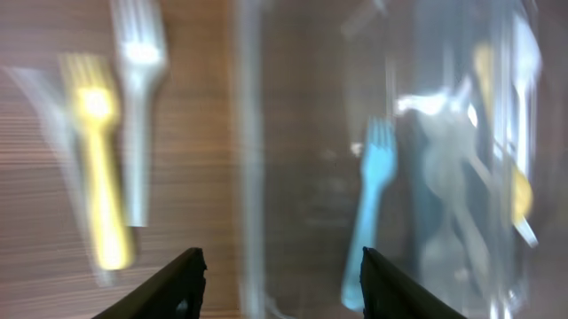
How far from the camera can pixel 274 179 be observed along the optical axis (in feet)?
0.766

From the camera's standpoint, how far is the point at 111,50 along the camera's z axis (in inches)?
8.44

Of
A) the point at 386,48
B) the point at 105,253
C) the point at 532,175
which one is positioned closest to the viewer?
the point at 105,253

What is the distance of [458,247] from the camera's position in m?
0.254

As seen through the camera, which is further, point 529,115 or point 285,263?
point 529,115

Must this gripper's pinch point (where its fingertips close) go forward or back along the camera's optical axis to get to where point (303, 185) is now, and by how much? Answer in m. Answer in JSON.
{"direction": "forward", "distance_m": 0.141}

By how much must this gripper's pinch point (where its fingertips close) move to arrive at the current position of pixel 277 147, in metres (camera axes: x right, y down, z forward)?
(-0.005, -0.044, 0.137)

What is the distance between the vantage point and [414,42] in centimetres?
24.2

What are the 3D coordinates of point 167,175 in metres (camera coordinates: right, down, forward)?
(-0.091, 0.011, 0.224)

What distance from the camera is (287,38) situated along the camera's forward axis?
0.752 ft

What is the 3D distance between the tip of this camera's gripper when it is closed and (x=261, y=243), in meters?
0.145

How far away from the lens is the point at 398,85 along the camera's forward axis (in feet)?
0.794

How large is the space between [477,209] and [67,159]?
0.342 meters

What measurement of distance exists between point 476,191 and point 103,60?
0.326 meters

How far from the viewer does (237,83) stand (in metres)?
0.226

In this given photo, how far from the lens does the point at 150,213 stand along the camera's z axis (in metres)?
0.223

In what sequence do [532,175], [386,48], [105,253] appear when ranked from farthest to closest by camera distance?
[532,175] → [386,48] → [105,253]

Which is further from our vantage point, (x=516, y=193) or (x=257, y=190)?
(x=516, y=193)

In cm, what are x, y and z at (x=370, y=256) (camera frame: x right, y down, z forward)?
(2.6, 2.9, 8.6)

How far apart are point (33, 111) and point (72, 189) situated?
6.3cm

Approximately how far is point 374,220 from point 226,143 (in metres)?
0.140

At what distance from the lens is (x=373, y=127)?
0.241 m

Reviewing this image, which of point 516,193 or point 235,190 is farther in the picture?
point 516,193

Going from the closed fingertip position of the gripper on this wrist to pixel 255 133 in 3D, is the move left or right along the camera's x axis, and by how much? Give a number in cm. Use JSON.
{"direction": "left", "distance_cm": 2.2}

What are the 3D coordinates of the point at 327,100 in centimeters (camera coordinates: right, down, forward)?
(3.6, -4.9, 23.6)

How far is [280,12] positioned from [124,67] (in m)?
0.127

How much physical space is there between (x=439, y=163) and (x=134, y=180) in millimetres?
252
